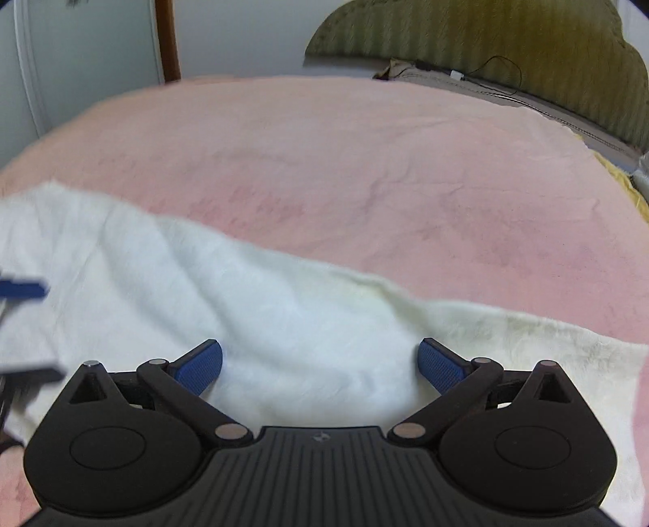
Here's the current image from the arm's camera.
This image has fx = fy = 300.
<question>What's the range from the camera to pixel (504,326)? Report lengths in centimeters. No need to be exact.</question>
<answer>16 centimeters</answer>
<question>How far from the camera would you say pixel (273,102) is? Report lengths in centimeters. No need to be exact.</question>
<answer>40 centimeters</answer>
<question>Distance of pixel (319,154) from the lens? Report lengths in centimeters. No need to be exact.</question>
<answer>29 centimeters</answer>
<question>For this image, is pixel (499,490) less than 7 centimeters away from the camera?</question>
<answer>yes</answer>
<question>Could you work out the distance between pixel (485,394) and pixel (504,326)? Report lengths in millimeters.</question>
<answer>98 millimeters</answer>
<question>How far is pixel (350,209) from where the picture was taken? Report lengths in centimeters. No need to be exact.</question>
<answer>24 centimeters</answer>
